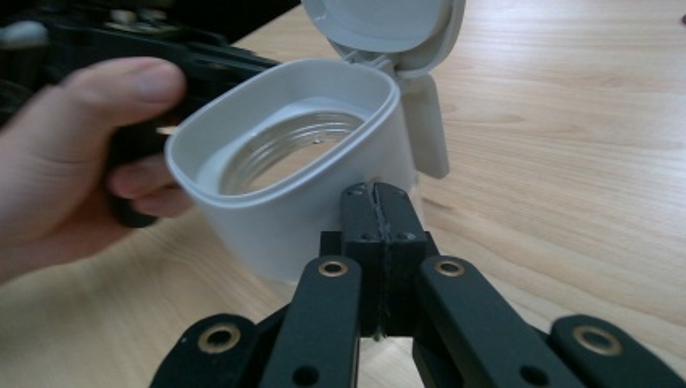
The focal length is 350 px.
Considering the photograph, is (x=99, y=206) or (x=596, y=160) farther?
(x=596, y=160)

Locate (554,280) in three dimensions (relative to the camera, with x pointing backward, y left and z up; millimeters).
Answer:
(-157, -95, -39)

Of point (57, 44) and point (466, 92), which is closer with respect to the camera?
point (57, 44)

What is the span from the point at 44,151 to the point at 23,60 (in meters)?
0.04

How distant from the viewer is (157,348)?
0.19 meters

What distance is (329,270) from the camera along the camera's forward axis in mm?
73

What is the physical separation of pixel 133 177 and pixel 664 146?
0.28 m

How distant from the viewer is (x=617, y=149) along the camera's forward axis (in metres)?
0.20

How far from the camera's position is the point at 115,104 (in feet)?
0.43

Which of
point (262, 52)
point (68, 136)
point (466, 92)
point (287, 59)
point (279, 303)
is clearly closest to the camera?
point (68, 136)

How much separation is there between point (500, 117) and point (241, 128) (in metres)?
0.18

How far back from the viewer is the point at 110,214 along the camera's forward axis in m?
0.18

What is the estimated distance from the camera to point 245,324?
0.06 meters

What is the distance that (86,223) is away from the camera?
171 millimetres

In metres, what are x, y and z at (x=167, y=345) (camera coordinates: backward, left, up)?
(-0.189, 0.095, -0.082)

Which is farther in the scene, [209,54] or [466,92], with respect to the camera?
[466,92]

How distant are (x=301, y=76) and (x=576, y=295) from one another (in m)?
0.15

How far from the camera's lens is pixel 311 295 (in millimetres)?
63

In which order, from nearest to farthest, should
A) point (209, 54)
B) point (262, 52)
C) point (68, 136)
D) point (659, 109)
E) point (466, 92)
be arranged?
point (68, 136) < point (209, 54) < point (659, 109) < point (466, 92) < point (262, 52)

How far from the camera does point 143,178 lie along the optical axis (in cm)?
16.3

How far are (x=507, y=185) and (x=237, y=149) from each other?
0.15 meters

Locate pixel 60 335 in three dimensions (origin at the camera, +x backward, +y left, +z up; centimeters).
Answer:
(-21.4, 17.2, -8.7)

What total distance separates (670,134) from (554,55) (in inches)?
4.83
